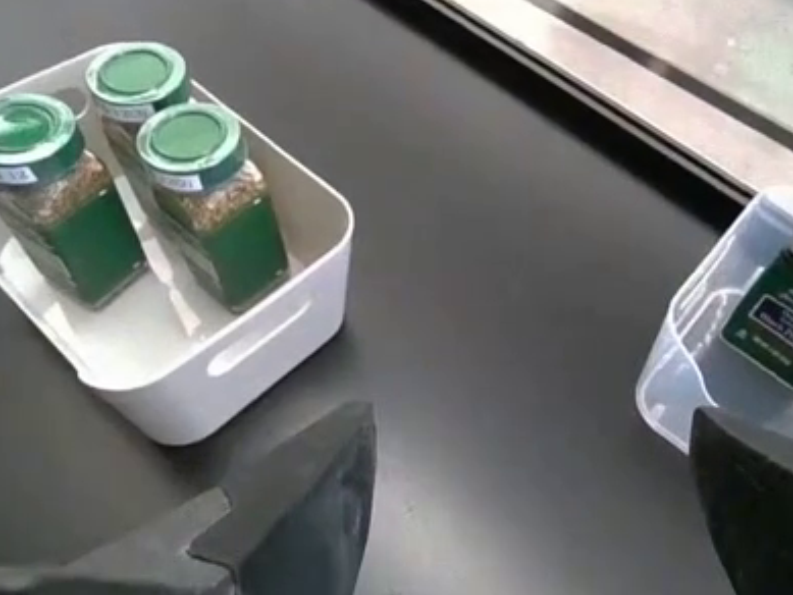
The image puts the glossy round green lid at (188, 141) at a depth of 0.29 meters.
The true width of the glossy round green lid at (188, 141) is 0.04 meters.
